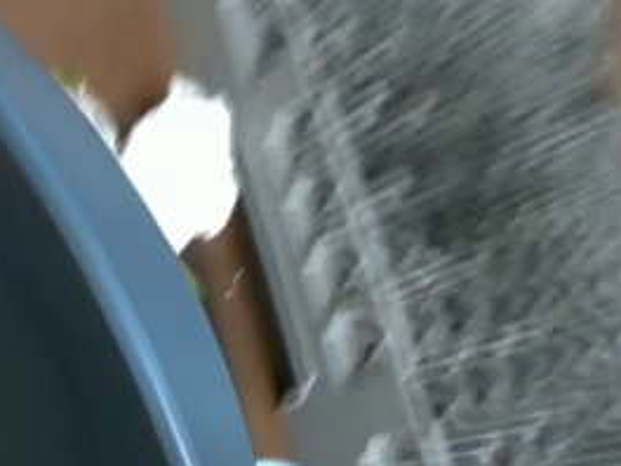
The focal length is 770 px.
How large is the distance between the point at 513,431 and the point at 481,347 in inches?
2.55

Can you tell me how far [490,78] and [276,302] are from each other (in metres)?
0.315

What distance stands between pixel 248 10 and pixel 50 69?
121 mm

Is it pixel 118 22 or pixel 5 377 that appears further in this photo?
pixel 118 22

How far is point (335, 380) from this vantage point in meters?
0.424

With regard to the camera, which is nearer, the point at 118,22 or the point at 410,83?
the point at 118,22

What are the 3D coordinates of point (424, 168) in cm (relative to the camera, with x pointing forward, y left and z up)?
(59.2, -8.6, 4.9)

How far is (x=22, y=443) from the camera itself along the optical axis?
117mm

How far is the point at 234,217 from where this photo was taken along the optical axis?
1.562 feet

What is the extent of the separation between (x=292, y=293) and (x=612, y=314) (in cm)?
36.1

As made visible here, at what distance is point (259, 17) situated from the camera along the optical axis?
0.450 metres

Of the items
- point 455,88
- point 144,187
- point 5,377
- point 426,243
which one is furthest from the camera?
point 455,88

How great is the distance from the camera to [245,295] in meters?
0.461

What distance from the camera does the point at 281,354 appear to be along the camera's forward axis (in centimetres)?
46.2

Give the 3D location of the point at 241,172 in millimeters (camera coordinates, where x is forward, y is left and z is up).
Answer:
(462, 43, 36)

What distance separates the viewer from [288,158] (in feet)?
1.446

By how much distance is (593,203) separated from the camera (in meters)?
0.708

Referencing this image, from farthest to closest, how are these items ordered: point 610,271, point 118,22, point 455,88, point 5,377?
point 610,271 > point 455,88 > point 118,22 > point 5,377

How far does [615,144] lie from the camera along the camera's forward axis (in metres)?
0.755

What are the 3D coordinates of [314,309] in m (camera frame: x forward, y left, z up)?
(0.431, -0.001, -0.043)

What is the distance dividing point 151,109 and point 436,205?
235 mm

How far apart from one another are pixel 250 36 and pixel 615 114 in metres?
0.457

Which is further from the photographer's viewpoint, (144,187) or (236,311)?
(236,311)
